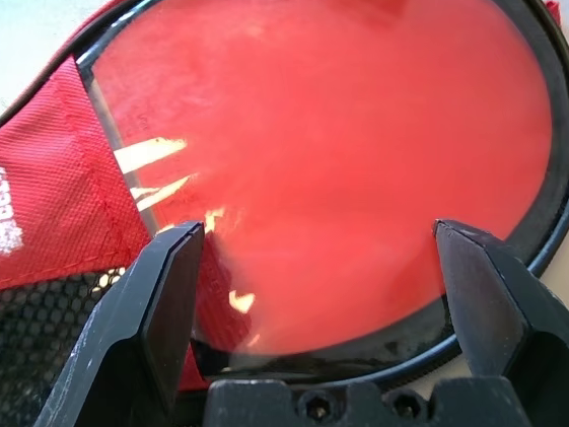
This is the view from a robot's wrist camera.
Need depth of the surface at (x=255, y=164) from the camera.
About 13.7 cm.

How much deeper does the surface at (x=143, y=20) sit in the image than the surface at (x=113, y=372)?
About 8.8 cm.

closer to camera: the surface at (x=520, y=292) or the surface at (x=451, y=197)?
The surface at (x=520, y=292).

Which lies at the greater depth: the surface at (x=435, y=365) or the surface at (x=21, y=152)?
The surface at (x=21, y=152).

How far is the surface at (x=113, y=372) located from the surface at (x=255, y=164)?
About 8.2 cm.

Length of the straight line joining the surface at (x=21, y=152) and the surface at (x=143, y=20)?
About 6.9 cm.

